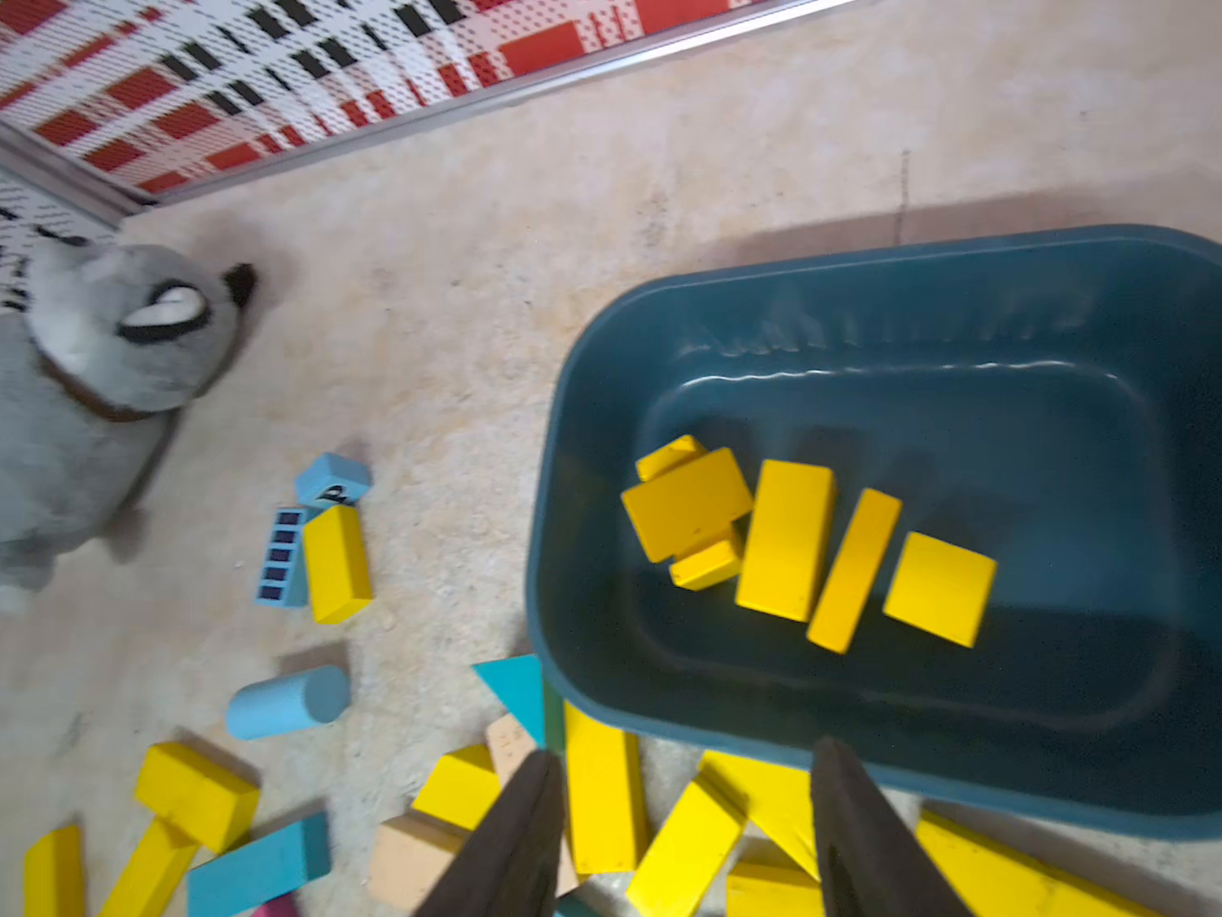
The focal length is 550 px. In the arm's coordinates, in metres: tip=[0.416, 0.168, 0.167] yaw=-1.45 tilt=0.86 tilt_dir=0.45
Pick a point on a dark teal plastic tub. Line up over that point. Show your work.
Dark teal plastic tub: pixel (1079, 389)
Going straight down, the gripper lands at: (776, 749)
Offset right in the image: about 0.117 m
Offset up in the image: about 0.124 m
Image right, in the arm's axes = (cos(yaw), sin(yaw)) = (cos(-1.45), sin(-1.45)) = (0.121, -0.993)
Image up, in the arm's axes = (-sin(yaw), cos(yaw)) = (0.993, 0.121)
Move = offset right * image right + offset up * image up = 0.117 * (0.121, -0.993) + 0.124 * (0.993, 0.121) = (0.137, -0.101) m
New position = tip + move = (0.416, 0.168) + (0.137, -0.101) = (0.553, 0.067) m
Distance to move = sqrt(0.137^2 + (-0.101)^2) = 0.170 m
Lined up before moving (within 0.02 m)? 0.170 >= 0.02, so no
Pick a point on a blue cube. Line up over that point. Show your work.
Blue cube: pixel (335, 480)
Going straight down, the gripper lands at: (776, 749)
Offset right in the image: about -0.268 m
Offset up in the image: about 0.124 m
Image right, in the arm's axes = (cos(yaw), sin(yaw)) = (cos(-1.45), sin(-1.45)) = (0.121, -0.993)
Image up, in the arm's axes = (-sin(yaw), cos(yaw)) = (0.993, 0.121)
Move = offset right * image right + offset up * image up = -0.268 * (0.121, -0.993) + 0.124 * (0.993, 0.121) = (0.091, 0.281) m
New position = tip + move = (0.416, 0.168) + (0.091, 0.281) = (0.507, 0.449) m
Distance to move = sqrt(0.091^2 + 0.281^2) = 0.295 m
Lined up before moving (within 0.02 m)? 0.295 >= 0.02, so no
